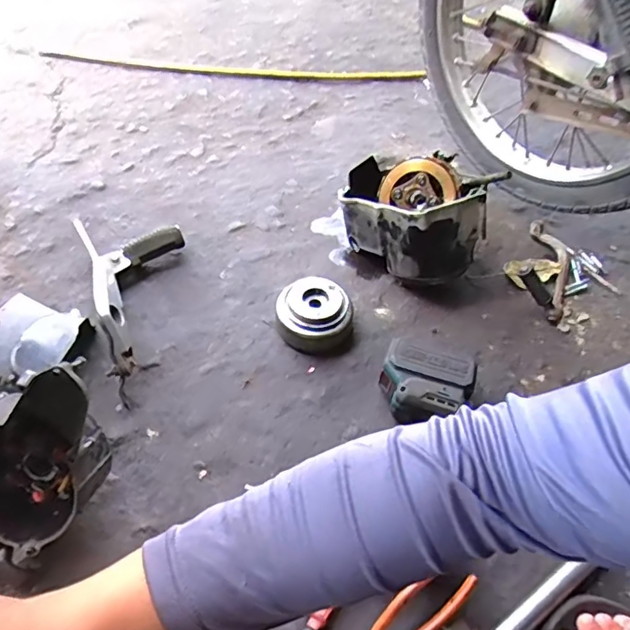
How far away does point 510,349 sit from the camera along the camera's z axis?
0.76m

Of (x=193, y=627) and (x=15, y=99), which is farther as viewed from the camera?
(x=15, y=99)

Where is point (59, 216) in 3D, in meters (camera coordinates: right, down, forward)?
(-0.430, -0.166, 0.873)

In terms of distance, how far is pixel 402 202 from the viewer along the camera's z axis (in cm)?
72.5

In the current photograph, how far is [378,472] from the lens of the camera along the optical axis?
270 mm

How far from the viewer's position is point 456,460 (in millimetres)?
267

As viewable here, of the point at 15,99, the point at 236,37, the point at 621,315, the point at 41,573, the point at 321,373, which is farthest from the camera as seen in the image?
the point at 236,37

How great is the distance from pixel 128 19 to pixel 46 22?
0.638ft

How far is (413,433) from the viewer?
11.15 inches

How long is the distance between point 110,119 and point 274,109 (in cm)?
33.5

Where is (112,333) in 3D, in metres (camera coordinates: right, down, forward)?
(-0.248, 0.023, 0.634)

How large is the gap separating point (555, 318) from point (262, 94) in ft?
2.49

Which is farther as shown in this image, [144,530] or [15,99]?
[15,99]

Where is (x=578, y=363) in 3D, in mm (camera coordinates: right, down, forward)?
(380, 70, 749)

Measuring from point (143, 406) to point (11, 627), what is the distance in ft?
1.44

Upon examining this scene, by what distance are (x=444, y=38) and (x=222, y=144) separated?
1.463 feet

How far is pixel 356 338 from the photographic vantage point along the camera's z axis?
75.6 cm

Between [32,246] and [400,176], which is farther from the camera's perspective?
[32,246]

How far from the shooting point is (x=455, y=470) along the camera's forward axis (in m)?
0.26

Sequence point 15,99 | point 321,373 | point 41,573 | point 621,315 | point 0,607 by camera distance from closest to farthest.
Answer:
point 0,607, point 41,573, point 321,373, point 621,315, point 15,99

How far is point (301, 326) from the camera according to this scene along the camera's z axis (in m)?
0.70

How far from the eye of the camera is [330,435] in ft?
2.19

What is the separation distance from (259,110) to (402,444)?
0.97 metres
